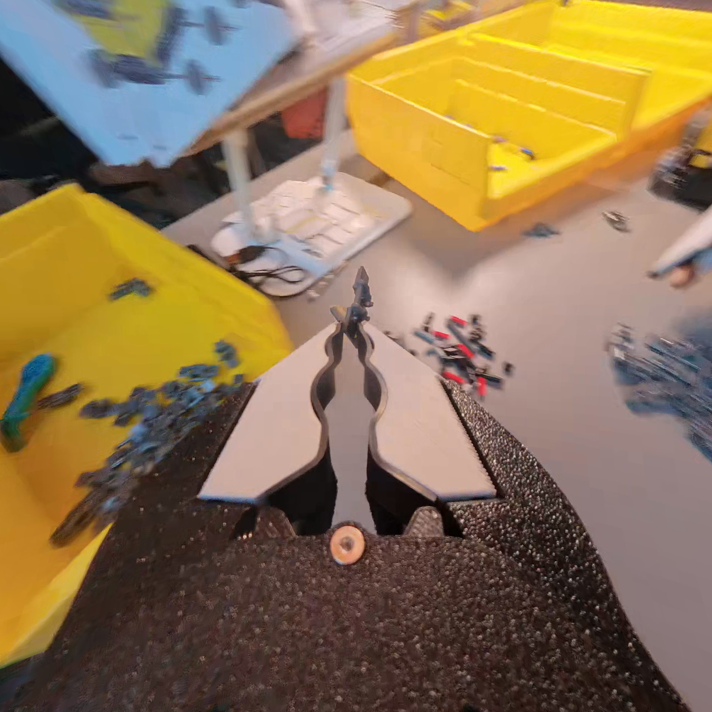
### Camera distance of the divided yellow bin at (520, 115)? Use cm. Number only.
42.0

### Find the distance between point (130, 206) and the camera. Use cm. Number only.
170.8

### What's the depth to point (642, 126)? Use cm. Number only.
35.0

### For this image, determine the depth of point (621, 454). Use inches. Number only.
8.3

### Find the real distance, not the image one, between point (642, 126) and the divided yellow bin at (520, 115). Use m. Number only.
0.143

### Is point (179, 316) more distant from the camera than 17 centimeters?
Yes

